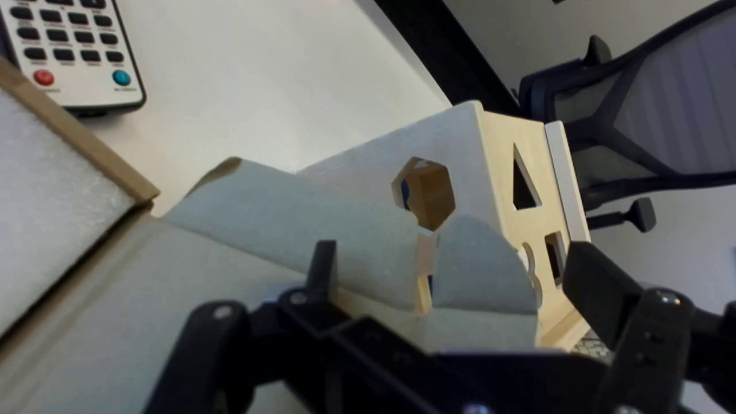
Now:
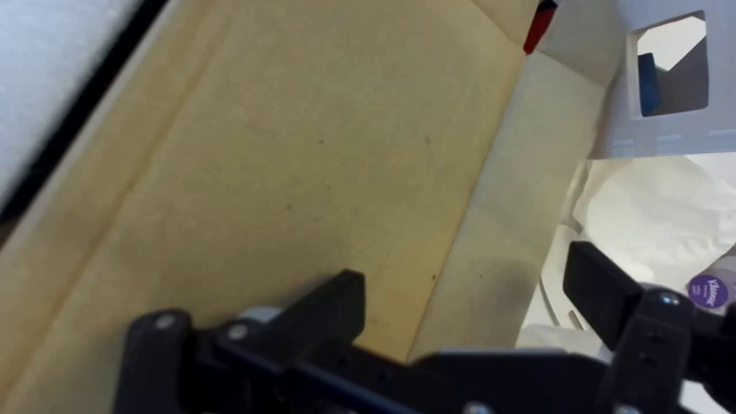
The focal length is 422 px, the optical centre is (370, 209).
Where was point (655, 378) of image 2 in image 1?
on the gripper
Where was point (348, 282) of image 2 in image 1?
moved
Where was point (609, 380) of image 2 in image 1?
on the gripper
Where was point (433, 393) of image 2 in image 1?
on the gripper
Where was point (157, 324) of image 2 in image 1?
on the gripper
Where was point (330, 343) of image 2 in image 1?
on the gripper
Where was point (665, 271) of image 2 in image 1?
out of view
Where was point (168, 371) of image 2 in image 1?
on the gripper
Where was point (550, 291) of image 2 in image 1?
out of view
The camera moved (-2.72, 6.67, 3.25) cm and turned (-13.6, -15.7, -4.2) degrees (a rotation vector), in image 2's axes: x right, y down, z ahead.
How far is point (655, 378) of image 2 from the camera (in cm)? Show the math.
In image 1: it moves with the camera, so can't triangulate
Estimated depth ≈ 8.0 cm
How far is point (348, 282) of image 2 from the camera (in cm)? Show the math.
In image 1: it moved, so can't triangulate
Estimated depth ≈ 13.0 cm
